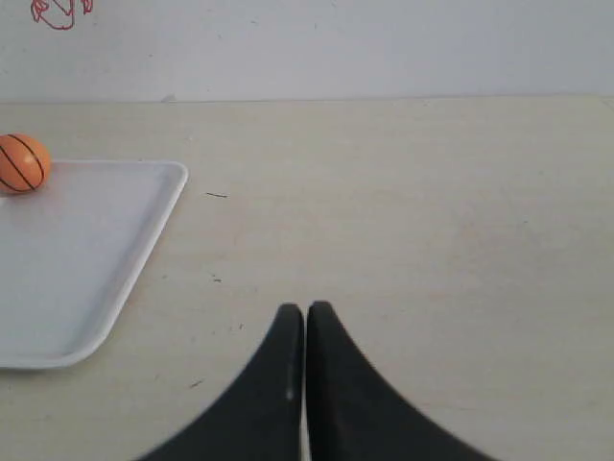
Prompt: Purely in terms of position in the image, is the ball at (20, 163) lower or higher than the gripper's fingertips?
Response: In the image, the ball at (20, 163) appears higher than the gripper's fingertips.

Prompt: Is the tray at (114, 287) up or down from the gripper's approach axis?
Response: To aim directly at the tray at (114, 287), the end effector must shift, in its own frame, down.

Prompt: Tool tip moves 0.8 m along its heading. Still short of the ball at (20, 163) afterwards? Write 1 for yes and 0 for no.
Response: 0

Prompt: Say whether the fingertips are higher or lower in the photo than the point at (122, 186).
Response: In the photo, the fingertips appear lower than the point at (122, 186).

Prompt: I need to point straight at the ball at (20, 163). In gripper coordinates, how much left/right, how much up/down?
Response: It's 24.5 cm to the left and 3.5 cm down in the gripper's frame.

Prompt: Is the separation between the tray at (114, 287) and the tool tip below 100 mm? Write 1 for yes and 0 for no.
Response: 0

